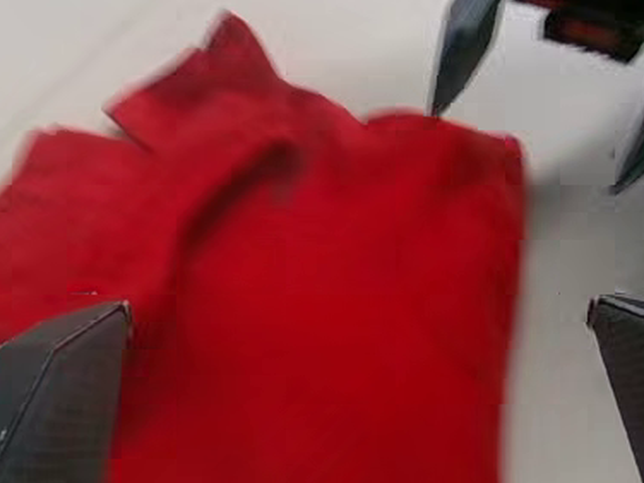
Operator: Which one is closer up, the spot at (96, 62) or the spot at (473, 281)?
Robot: the spot at (473, 281)
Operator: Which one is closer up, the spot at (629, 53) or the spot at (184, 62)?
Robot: the spot at (629, 53)
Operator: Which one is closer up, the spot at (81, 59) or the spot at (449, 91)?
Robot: the spot at (449, 91)
